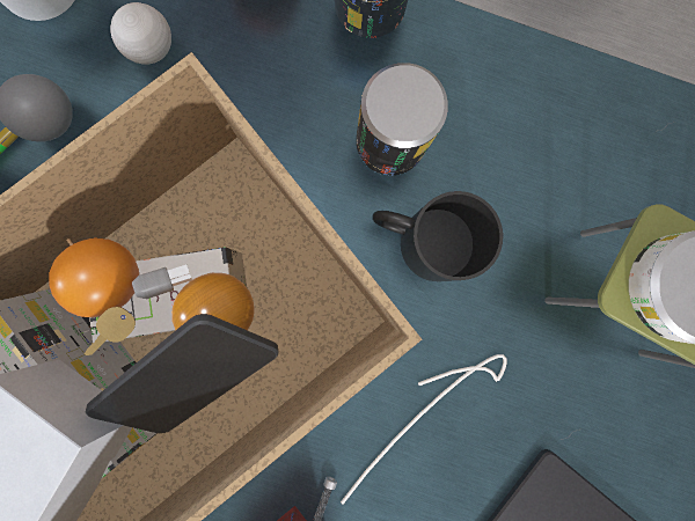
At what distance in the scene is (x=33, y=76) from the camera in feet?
1.503

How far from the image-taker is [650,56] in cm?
136.8

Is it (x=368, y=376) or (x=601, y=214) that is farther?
(x=601, y=214)

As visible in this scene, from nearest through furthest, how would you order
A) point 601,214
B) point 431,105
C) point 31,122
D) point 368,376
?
point 368,376, point 431,105, point 31,122, point 601,214

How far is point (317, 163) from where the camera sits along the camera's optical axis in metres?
0.513

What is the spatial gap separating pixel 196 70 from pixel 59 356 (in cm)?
26.9

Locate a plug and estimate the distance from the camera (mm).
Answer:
[160, 281], 367 mm

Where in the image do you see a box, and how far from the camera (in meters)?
[38, 449], 0.333 meters

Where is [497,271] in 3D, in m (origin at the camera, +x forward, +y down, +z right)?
(0.511, 0.012, 0.158)

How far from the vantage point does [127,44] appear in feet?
1.533

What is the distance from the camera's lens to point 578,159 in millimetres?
520

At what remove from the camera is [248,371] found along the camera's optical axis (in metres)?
0.348

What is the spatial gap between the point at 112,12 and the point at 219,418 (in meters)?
0.445

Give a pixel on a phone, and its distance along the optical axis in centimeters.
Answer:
(183,375), 33.9 centimeters

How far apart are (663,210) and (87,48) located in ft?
1.893

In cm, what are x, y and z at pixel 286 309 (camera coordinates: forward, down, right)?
(50.0, 5.1, -6.3)

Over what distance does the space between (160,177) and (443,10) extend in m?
0.349

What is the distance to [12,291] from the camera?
0.458 m

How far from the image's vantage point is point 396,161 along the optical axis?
0.453 metres

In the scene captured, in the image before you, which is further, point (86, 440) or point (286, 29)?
point (286, 29)
